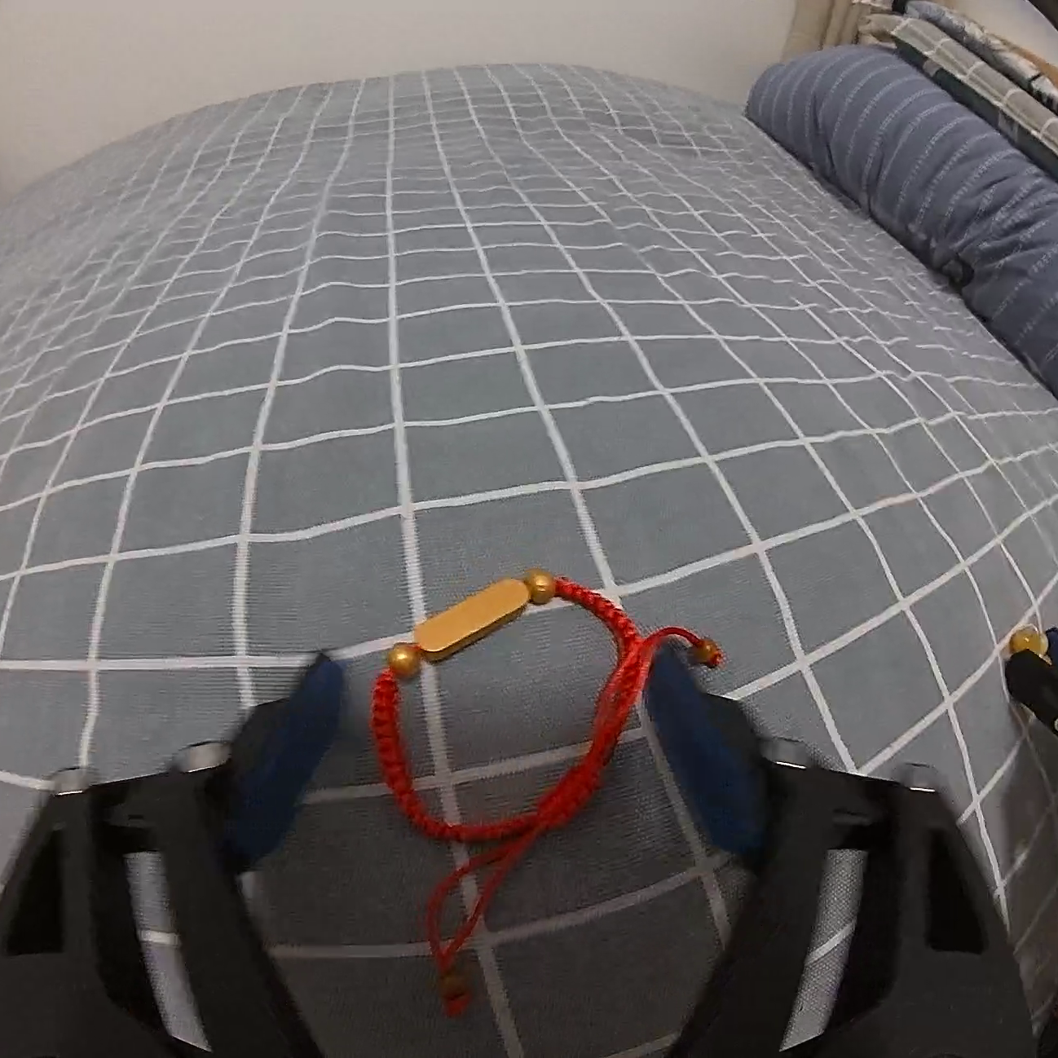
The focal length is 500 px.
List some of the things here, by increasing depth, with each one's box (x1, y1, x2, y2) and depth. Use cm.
- yellow object: [386, 642, 421, 681]; 10.7 cm
- red braided bracelet: [370, 570, 723, 1016]; 11.0 cm
- yellow object: [414, 579, 531, 662]; 11.1 cm
- yellow object: [690, 638, 723, 667]; 11.2 cm
- yellow object: [524, 569, 556, 605]; 11.9 cm

